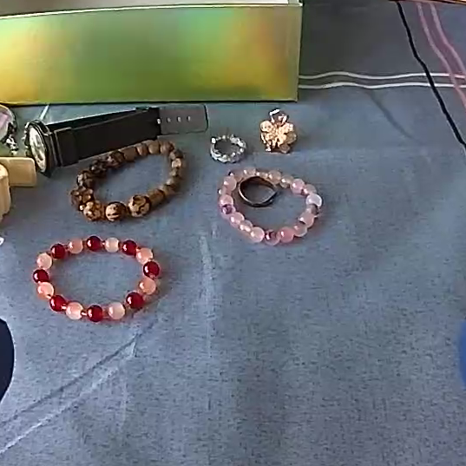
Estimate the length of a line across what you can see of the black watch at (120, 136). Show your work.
True size ≈ 11.4 cm
Edge pixels: (26, 149), (206, 126)
Size in pixels = √((206 − 26)² + (149 − 126)²) = 181 px
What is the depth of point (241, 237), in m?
0.274
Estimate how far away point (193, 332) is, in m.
0.228
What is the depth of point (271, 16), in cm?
32.6
